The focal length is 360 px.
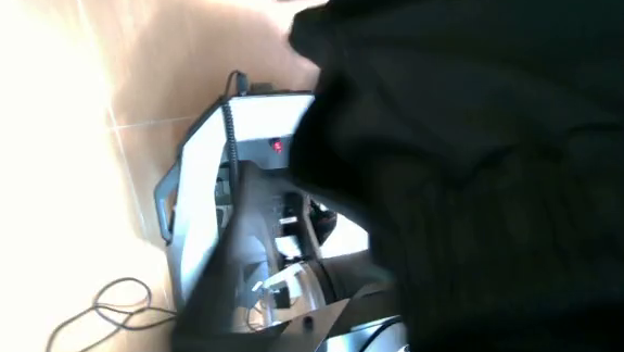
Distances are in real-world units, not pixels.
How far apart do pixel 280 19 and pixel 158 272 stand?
2.909 ft

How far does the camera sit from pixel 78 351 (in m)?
1.132

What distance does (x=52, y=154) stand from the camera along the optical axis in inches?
37.55

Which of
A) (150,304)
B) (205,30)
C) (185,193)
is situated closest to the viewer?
(185,193)

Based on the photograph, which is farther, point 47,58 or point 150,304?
point 150,304

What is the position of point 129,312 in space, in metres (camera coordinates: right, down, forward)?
(-0.606, 0.453, 1.154)

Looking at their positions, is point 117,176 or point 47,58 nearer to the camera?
point 47,58

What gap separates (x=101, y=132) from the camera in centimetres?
98.2

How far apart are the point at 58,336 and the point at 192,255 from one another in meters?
0.621

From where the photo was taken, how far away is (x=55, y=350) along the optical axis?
1.111m

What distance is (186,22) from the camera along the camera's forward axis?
978 millimetres

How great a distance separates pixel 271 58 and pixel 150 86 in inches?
14.23

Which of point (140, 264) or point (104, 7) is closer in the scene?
point (104, 7)

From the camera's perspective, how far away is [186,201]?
0.879 metres

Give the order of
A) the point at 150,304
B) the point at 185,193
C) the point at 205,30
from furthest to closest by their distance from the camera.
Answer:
the point at 150,304 → the point at 205,30 → the point at 185,193

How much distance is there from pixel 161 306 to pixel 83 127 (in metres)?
0.634

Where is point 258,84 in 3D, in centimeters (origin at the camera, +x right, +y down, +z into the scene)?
(-16.3, -28.0, 108.2)

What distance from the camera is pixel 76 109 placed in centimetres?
94.4

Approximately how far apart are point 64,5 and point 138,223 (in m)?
0.614

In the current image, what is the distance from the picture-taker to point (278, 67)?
1099 mm

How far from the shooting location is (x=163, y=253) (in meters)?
1.138

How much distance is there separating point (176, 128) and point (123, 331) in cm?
71.2

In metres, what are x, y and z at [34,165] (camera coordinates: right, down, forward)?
(-0.758, -0.028, 0.944)
